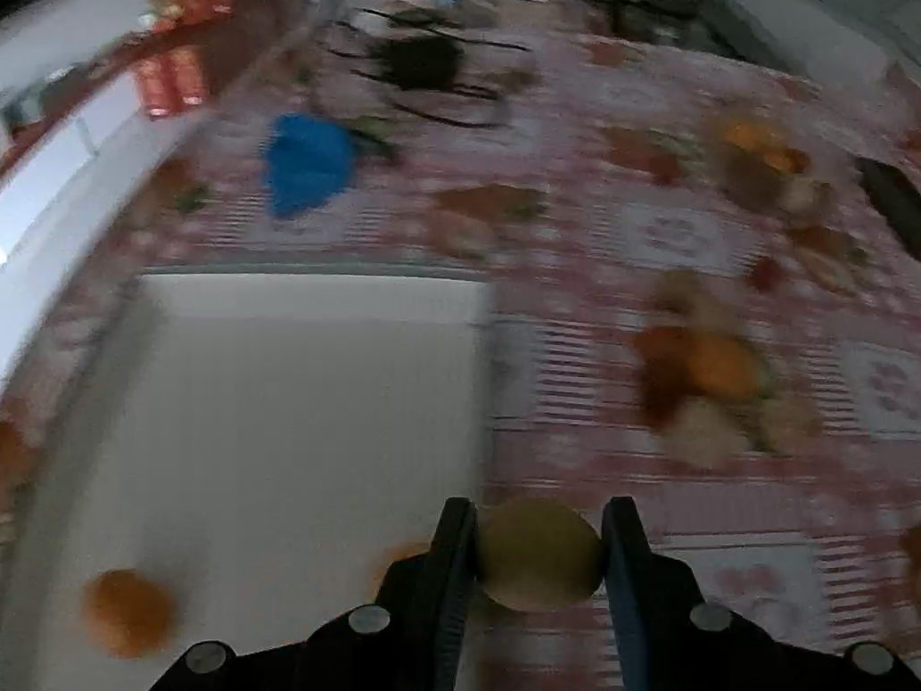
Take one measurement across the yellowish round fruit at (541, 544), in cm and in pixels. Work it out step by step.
Real size ≈ 2.4 cm
Endpoints: (541, 499), (541, 610)
Apparent size = 610 − 499 = 111 px
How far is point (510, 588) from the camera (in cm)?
10.5
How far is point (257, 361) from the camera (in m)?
0.255
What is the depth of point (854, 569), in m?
0.211
